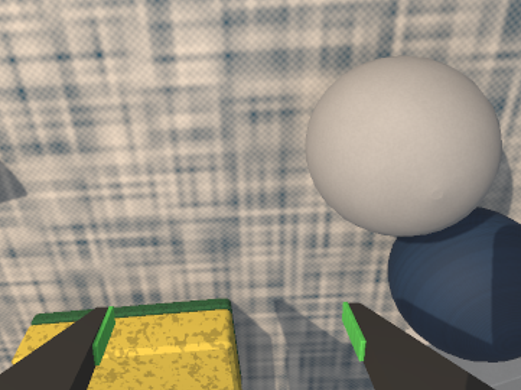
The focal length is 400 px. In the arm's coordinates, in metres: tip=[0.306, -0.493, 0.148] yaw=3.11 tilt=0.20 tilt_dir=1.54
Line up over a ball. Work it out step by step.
Ball: pixel (403, 146)
Going straight down, the gripper lands at: (225, 180)
Error right in the image ≈ 0.046 m
Error up in the image ≈ 0.040 m
Image right, in the arm's axes = (cos(yaw), sin(yaw)) = (cos(3.11), sin(3.11)) = (-1.000, 0.032)
Image up, in the arm's axes = (-sin(yaw), cos(yaw)) = (-0.032, -1.000)
Move = error right × image right + error up × image up = 0.046 × (-1.000, 0.032) + 0.040 × (-0.032, -1.000) = (-0.047, -0.039) m
Goal = tip + move = (0.306, -0.493) + (-0.047, -0.039) = (0.259, -0.532) m
Distance to move = √((-0.047)² + (-0.039)²) = 0.061 m
Lined up before the move (within 0.02 m)? 0.061 ≥ 0.02, so no
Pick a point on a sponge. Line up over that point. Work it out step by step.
Sponge: pixel (156, 370)
Going straight down, the gripper lands at: (225, 180)
Error right in the image ≈ -0.032 m
Error up in the image ≈ -0.082 m
Image right, in the arm's axes = (cos(yaw), sin(yaw)) = (cos(3.11), sin(3.11)) = (-1.000, 0.032)
Image up, in the arm's axes = (-sin(yaw), cos(yaw)) = (-0.032, -1.000)
Move = error right × image right + error up × image up = -0.032 × (-1.000, 0.032) + (-0.082) × (-0.032, -1.000) = (0.035, 0.081) m
Goal = tip + move = (0.306, -0.493) + (0.035, 0.081) = (0.341, -0.412) m
Distance to move = √(0.035² + 0.081²) = 0.088 m
Lined up before the move (within 0.02 m)? 0.088 ≥ 0.02, so no
